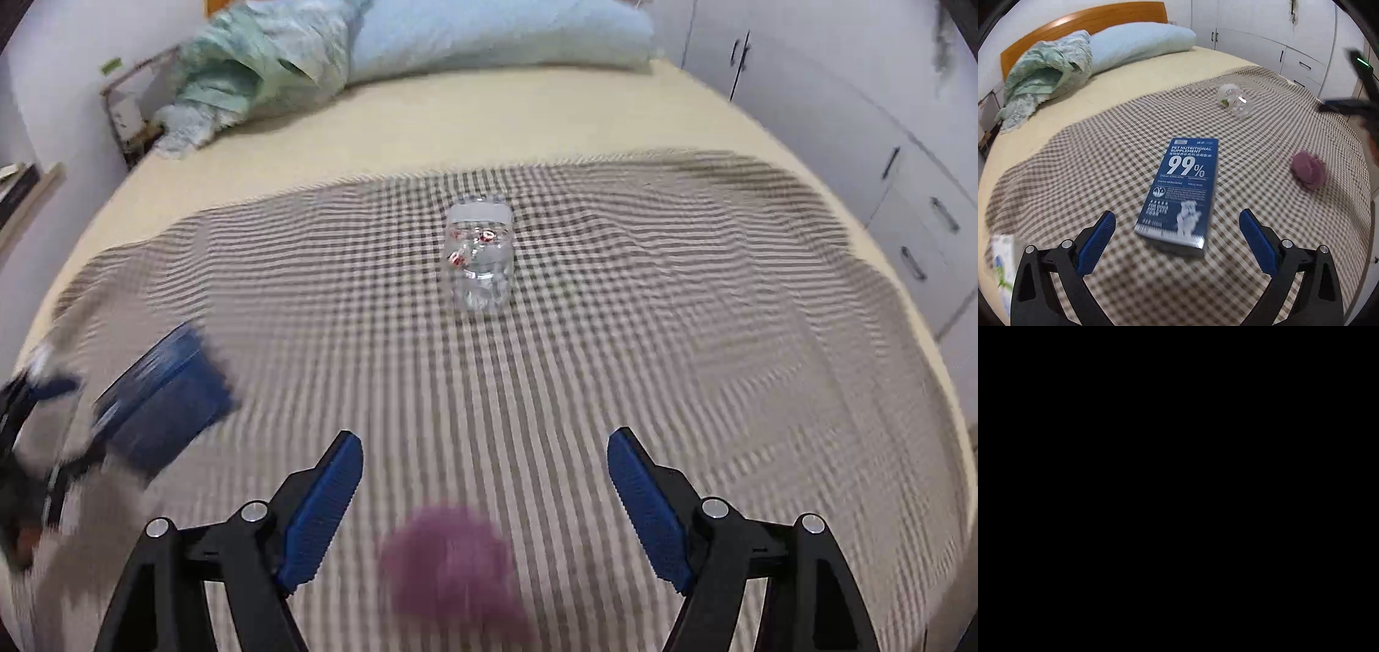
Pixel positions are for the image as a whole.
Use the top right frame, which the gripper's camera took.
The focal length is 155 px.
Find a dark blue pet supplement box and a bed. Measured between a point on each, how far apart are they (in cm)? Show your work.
Dark blue pet supplement box: pixel (1178, 190), depth ~ 13.8 cm
Bed: pixel (1128, 82), depth ~ 50.2 cm
Gap in the image plane ~ 39.5 cm
Depth gap = 50.2 - 13.8 = 36.4 cm
Total distance = sqrt(gap in the image plane**2 + depth gap**2) = sqrt(39.5**2 + 36.4**2) = 53.7 cm
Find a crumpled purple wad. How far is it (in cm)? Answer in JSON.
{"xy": [1308, 171], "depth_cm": 20.5}
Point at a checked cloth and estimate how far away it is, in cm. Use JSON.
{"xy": [1103, 163], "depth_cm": 23.9}
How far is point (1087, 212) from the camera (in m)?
0.18
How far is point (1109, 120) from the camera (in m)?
0.33
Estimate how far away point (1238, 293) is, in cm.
11.9
